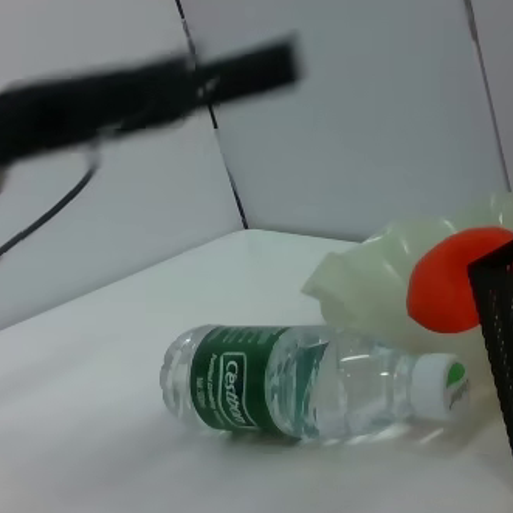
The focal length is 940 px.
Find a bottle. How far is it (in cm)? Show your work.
Location: (299, 382)
Opposite edges: (314, 438), (316, 328)
Apparent span = sqrt((316 - 314)**2 + (438 - 328)**2) = 110 px
Physical span ~ 5.7 cm
Depth = focal length * physical span / apparent span = 940 * 5.7 / 110 = 48.7 cm
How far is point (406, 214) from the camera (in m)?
0.79
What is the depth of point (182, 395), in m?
0.53
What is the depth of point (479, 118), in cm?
67.9
